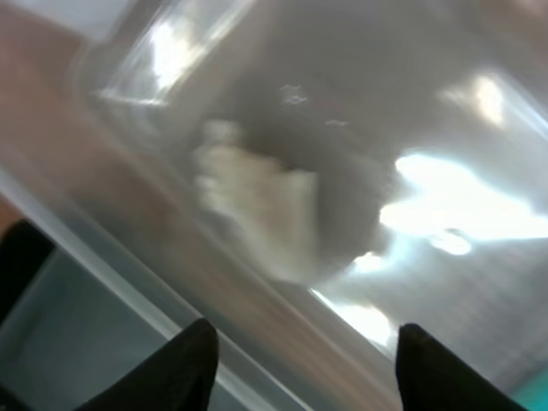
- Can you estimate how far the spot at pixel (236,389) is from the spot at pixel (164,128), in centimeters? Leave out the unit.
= 17.8
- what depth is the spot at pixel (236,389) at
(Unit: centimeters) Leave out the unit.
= 25.4
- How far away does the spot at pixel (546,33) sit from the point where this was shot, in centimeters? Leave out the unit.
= 18.8
